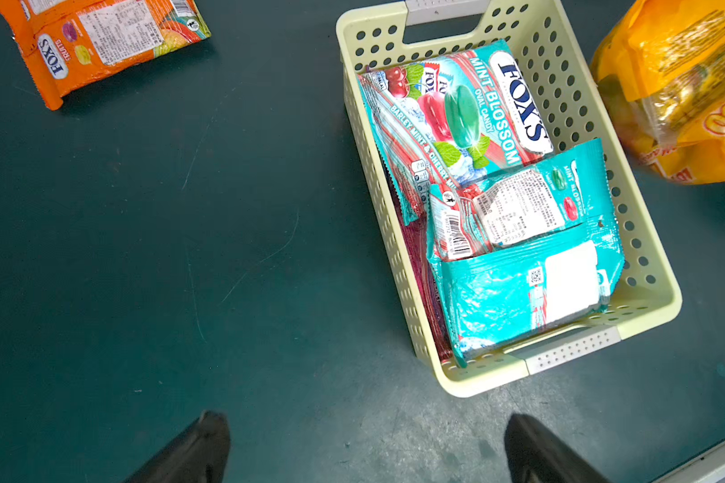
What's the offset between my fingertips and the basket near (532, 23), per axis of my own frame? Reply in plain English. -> 16.2 centimetres to the right, 14.9 centimetres up and 30.0 centimetres forward in the hand's frame.
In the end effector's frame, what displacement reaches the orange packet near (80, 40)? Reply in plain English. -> The fingertips need to go 26.6 centimetres to the left, 13.3 centimetres up and 27.3 centimetres forward.
